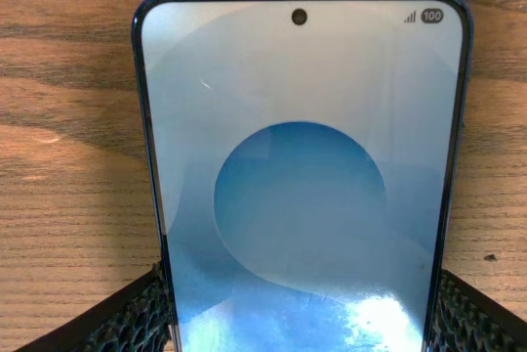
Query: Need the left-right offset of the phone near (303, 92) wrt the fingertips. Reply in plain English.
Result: Approximately 1 mm right.
